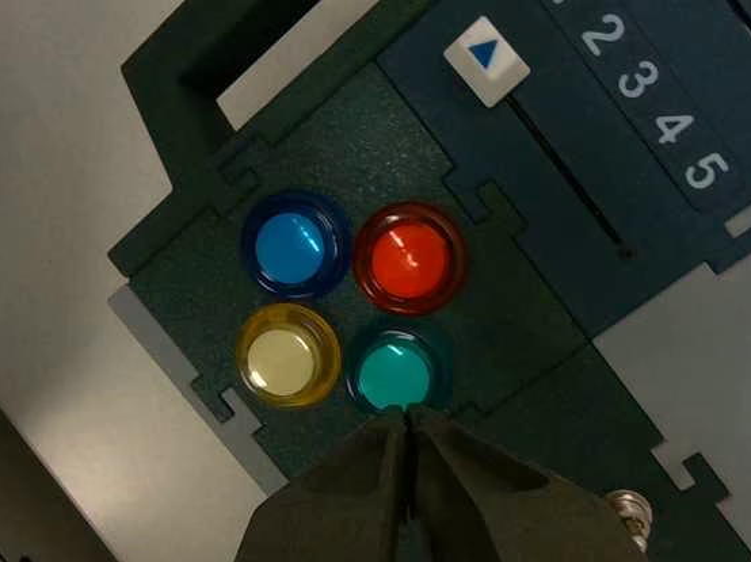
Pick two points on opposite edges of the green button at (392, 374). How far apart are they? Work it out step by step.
Physical span ≈ 2.0 cm
Edge pixels: (358, 376), (429, 372)
Span in the image = √((429 − 358)² + (376 − 372)²) = 71 px
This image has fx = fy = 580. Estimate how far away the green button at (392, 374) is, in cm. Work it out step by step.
Distance from the camera = focal length × physical span ÷ span in the image = 580 × 2.0 ÷ 71 = 16.3 cm
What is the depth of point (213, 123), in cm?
17.9
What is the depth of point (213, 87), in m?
0.18
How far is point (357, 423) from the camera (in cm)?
17.7
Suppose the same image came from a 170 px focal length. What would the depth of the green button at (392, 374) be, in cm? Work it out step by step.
Distance from the camera = focal length × physical span ÷ span in the image = 170 × 2.0 ÷ 71 = 4.8 cm
